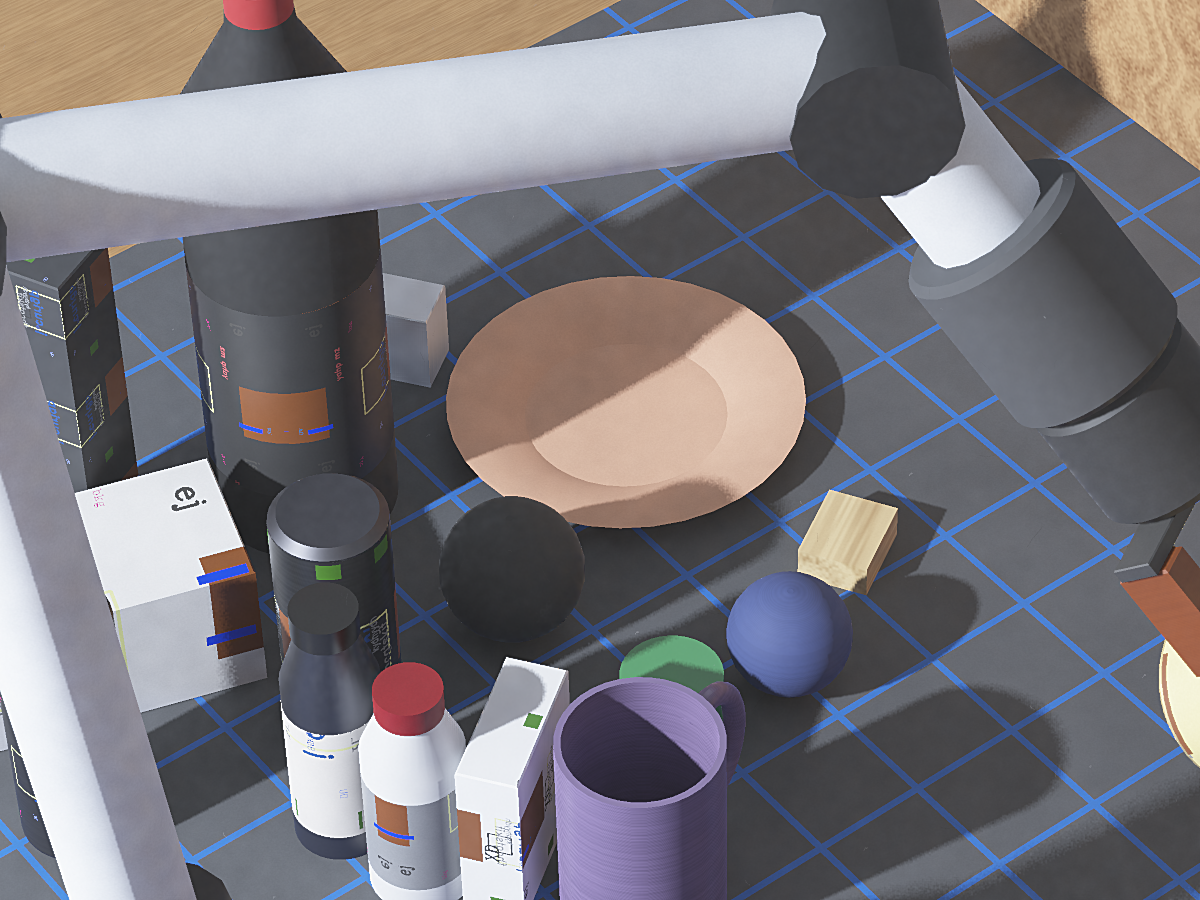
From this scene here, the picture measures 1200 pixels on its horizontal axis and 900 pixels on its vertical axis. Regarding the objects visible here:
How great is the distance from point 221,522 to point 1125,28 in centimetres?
56.2

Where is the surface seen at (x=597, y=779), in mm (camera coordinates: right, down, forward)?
(-1, 142, 1923)

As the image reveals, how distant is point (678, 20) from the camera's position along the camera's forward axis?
2.362 meters

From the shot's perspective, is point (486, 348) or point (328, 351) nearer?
point (328, 351)

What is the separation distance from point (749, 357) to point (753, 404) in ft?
0.102

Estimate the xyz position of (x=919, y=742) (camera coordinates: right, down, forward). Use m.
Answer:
(0.143, 0.131, 2.002)

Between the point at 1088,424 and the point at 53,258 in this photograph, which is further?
the point at 53,258

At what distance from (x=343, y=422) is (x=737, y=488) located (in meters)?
0.193

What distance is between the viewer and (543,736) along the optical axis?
1.899m

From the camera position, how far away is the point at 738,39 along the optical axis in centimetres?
146.4

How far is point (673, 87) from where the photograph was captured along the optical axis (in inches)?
57.09

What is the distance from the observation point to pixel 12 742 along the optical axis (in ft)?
6.298

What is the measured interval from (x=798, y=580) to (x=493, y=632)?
0.462 feet

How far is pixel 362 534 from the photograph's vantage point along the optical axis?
1915 mm

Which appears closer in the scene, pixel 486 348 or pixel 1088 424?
pixel 1088 424

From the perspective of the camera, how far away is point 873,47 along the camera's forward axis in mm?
1460

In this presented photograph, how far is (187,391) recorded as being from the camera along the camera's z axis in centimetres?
217.2
